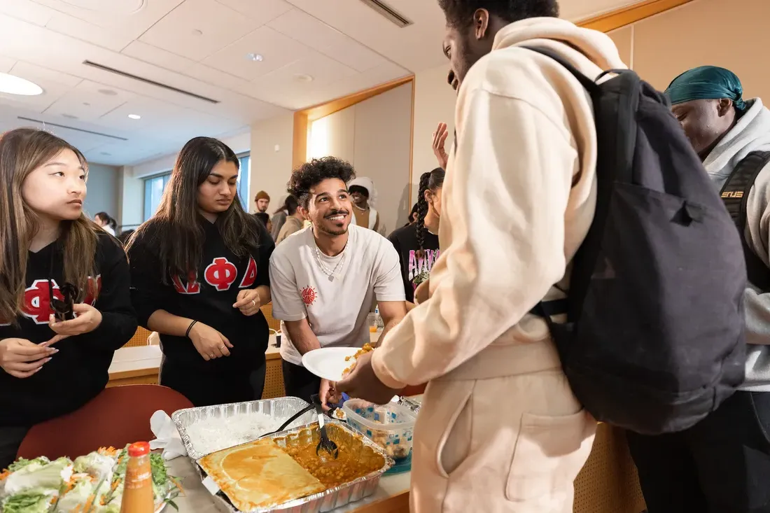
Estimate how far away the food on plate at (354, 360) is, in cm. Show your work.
Endpoints: (372, 343), (341, 374)
True span ≈ 13.5 cm
Span in pixels = √((372 - 341)² + (374 - 343)²) = 44 px
Focal length ≈ 450 px
Depth = focal length · true span / span in pixels = 450 · 13.5 / 44 = 138.1 cm
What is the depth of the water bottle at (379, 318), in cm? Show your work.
Endpoints: (376, 305), (382, 328)
True span ≈ 10.5 cm
Span in pixels = √((382 - 376)² + (328 - 305)²) = 24 px
Depth = focal length · true span / span in pixels = 450 · 10.5 / 24 = 196.9 cm
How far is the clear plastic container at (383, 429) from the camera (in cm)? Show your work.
Endpoints: (343, 402), (410, 455)
True span ≈ 22.2 cm
Span in pixels = √((410 - 343)² + (455 - 402)²) = 85 px
Depth = focal length · true span / span in pixels = 450 · 22.2 / 85 = 117.5 cm
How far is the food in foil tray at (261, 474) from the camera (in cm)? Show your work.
Endpoints: (199, 461), (324, 489)
True span ≈ 27.7 cm
Span in pixels = √((324 - 199)² + (489 - 461)²) = 128 px
Depth = focal length · true span / span in pixels = 450 · 27.7 / 128 = 97.4 cm
